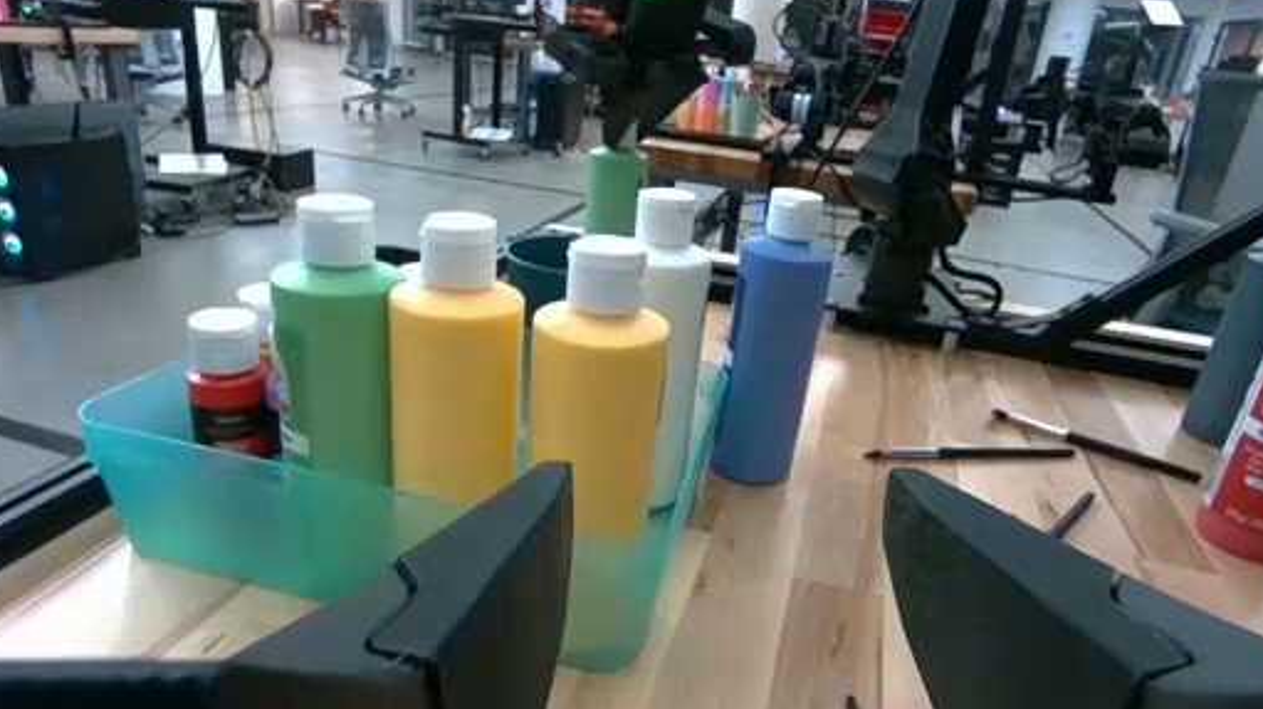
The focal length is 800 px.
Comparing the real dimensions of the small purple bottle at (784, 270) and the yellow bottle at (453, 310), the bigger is the small purple bottle.
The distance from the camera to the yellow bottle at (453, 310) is 286 mm.
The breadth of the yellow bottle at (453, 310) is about 47 mm.
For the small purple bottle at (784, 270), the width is 45 mm.
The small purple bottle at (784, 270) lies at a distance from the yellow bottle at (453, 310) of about 196 mm.
